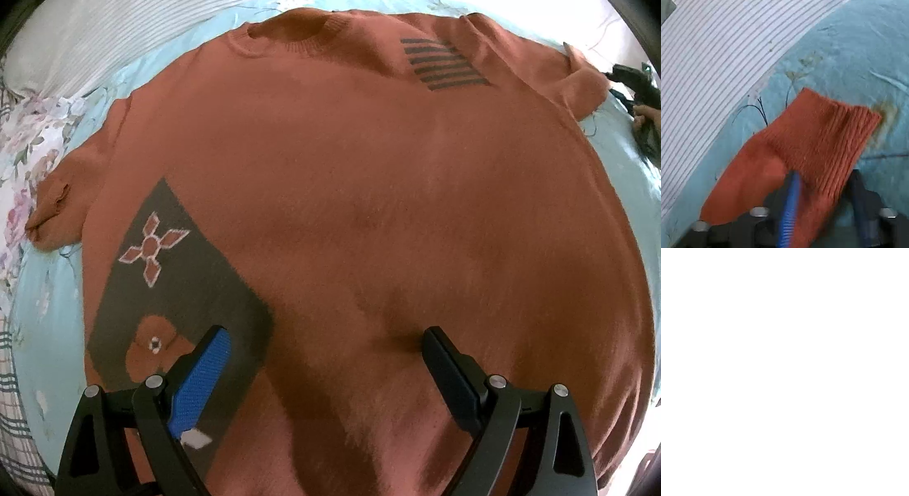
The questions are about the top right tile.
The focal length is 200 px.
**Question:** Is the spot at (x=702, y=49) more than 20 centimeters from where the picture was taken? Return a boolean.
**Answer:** True

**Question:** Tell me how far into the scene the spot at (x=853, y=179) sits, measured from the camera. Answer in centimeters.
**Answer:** 9.9

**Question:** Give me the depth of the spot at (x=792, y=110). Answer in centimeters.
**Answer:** 17.2

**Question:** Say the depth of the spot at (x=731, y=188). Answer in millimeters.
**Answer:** 165

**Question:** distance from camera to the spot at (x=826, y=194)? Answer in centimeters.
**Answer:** 10.7

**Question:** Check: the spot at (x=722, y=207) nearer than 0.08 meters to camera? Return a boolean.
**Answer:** False

